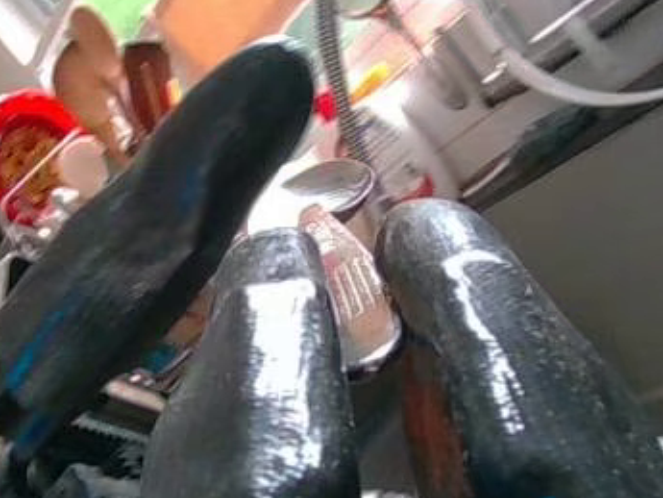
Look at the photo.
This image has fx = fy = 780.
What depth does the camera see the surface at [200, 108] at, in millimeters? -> That's 132 mm.
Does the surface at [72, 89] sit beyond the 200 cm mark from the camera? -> no
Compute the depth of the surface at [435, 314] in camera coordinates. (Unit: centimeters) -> It's 7.0 cm away.
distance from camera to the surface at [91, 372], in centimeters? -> 13.0 cm.
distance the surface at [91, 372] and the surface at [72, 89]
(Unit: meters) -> approx 0.701 m
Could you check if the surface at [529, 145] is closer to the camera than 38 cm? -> no
